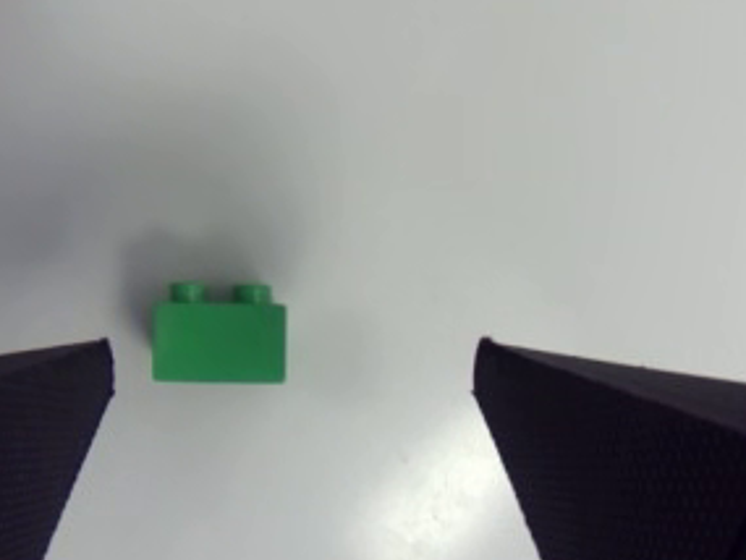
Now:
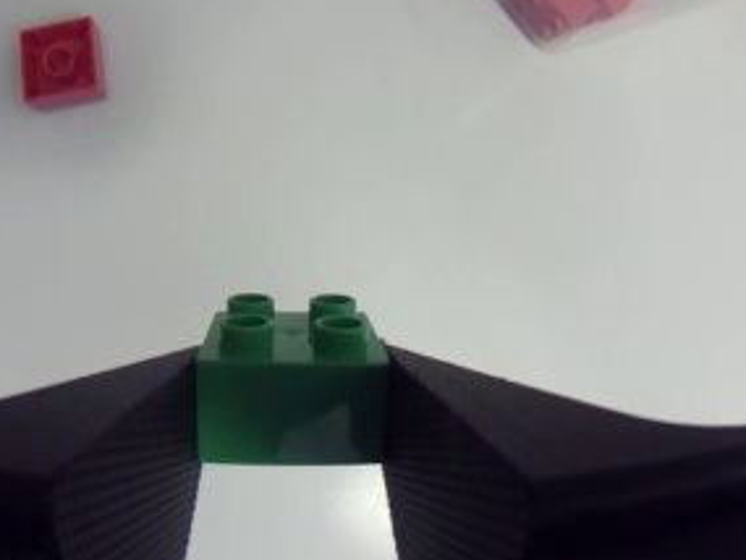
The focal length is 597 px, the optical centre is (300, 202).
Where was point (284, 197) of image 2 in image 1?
[189, 98]
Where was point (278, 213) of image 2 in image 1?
[182, 119]
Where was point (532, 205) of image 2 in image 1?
[543, 101]
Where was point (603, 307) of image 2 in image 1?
[653, 240]
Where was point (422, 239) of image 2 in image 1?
[393, 148]
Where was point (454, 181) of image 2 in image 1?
[431, 69]
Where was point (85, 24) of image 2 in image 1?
out of view
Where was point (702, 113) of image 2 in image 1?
[732, 2]
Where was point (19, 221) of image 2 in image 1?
out of view
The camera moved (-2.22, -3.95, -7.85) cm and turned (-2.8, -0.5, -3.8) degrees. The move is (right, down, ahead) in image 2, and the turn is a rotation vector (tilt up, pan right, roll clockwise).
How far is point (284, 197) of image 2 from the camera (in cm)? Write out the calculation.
Match in image 1: (189, 98)
Lens distortion: small
Without the rotation = (189, 98) rotated by (2.8, 0.5, 3.8) degrees = (201, 61)
Parallax in y = 61 - 197 = -136 px
Pixels from centre = 61 - 202 = -141 px
Depth = (focal length * move down - pixels from centre * move ahead) / parallax = (597 * (-3.95) - (-141) * (-7.85)) / (-136) = (-2358.15 - 1106.85) / (-136) = -3465 / (-136) = 25.5 cm
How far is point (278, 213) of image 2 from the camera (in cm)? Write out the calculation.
Match in image 1: (182, 119)
Lens distortion: small
Without the rotation = (182, 119) rotated by (2.8, 0.5, 3.8) degrees = (193, 82)
Parallax in y = 82 - 213 = -131 px
Pixels from centre = 82 - 202 = -120 px
Depth = (focal length * move down - pixels from centre * move ahead) / parallax = (597 * (-3.95) - (-120) * (-7.85)) / (-131) = (-2358.15 - 942) / (-131) = -3300.15 / (-131) = 25.2 cm
